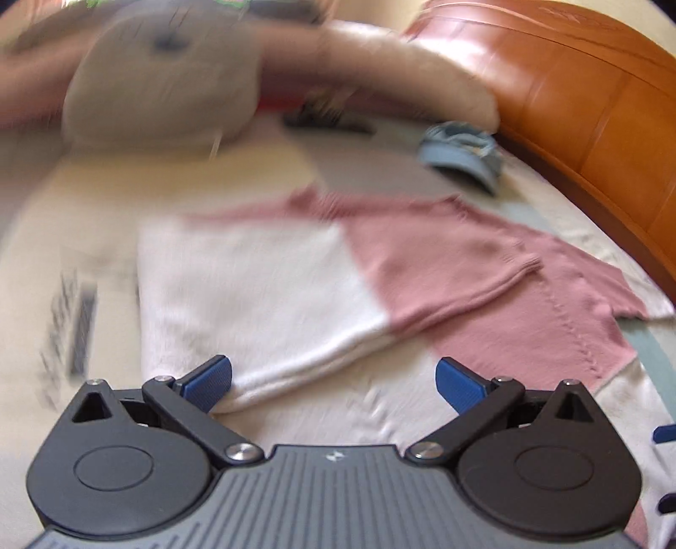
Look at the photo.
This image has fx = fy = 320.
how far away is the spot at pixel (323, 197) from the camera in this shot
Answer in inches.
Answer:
11.2 in
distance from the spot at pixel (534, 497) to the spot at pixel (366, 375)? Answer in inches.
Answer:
5.2 in
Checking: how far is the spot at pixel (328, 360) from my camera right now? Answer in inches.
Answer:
6.4 in
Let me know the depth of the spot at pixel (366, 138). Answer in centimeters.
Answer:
49.4 cm
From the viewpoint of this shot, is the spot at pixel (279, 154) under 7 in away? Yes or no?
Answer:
no
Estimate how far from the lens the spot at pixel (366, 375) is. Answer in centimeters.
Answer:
16.8 cm
